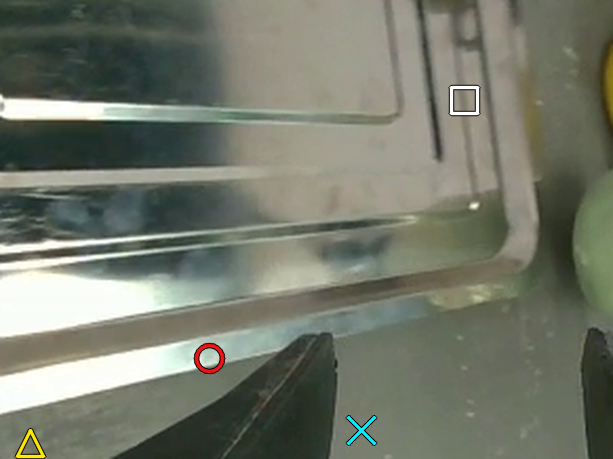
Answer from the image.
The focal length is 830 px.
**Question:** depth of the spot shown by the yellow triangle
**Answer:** Estimated at 25.3 centimeters.

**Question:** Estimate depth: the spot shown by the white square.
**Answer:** 39.4 centimeters or so.

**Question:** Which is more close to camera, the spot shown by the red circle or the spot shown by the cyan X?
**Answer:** the spot shown by the red circle

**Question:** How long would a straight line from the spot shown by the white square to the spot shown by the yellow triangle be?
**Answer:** About 24.4 centimeters apart.

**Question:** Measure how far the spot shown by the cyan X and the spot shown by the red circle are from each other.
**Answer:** Around 8.1 centimeters, point to point.

